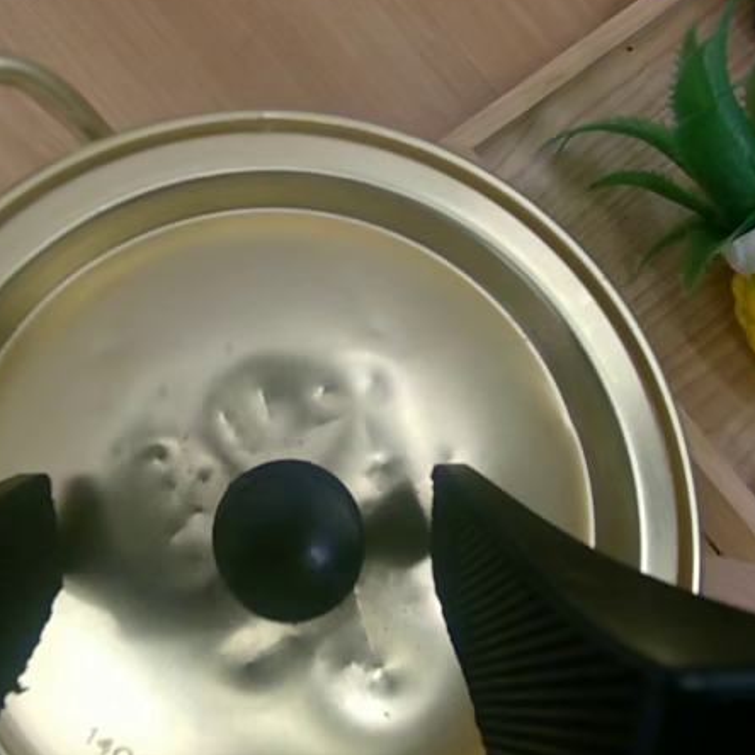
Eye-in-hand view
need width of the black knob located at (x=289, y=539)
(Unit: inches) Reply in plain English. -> About 1.0 inches.
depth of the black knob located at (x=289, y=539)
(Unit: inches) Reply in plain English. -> The depth is 4.0 inches.
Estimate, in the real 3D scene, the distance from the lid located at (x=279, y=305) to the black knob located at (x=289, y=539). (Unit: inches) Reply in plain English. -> It's about 2.1 inches.
